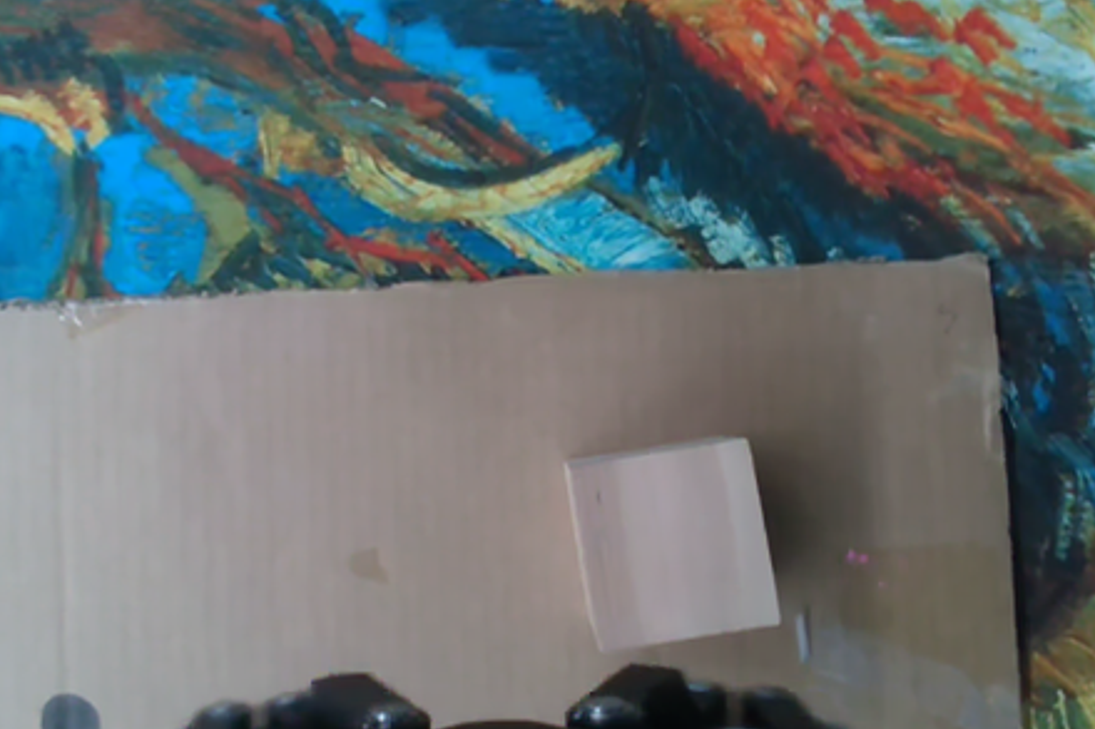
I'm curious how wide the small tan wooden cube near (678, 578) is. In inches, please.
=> 2.3in
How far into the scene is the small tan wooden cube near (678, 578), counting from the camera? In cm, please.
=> 35.9cm
